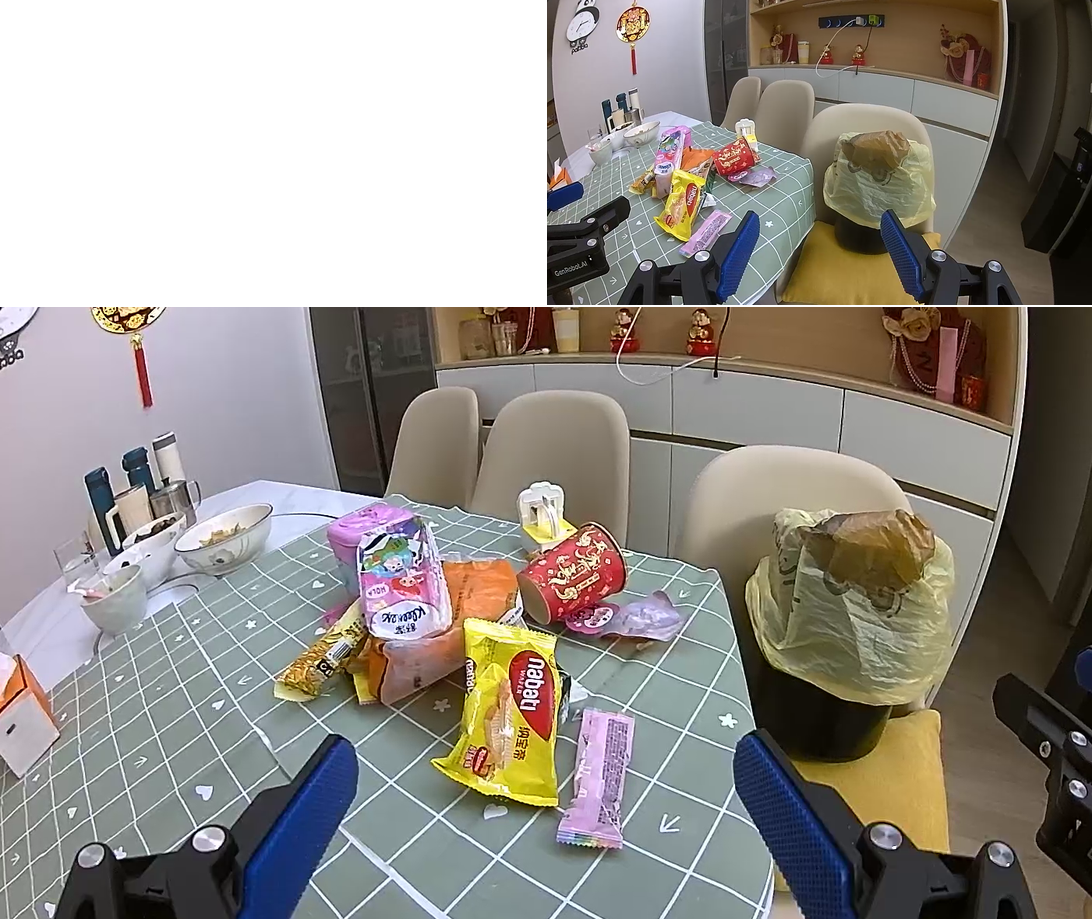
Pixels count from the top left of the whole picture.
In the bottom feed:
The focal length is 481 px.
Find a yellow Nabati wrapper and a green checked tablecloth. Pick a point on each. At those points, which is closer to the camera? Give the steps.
Yellow Nabati wrapper: pixel (504, 713), depth ≈ 30.9 cm
Green checked tablecloth: pixel (468, 906), depth ≈ 22.3 cm
Comparison: 22.3 < 30.9
Answer: green checked tablecloth
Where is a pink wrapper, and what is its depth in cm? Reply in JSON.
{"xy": [598, 776], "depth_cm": 28.0}
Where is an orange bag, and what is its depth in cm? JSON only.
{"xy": [484, 592], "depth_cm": 37.9}
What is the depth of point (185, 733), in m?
0.333
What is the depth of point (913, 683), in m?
0.390
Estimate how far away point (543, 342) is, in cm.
145.2
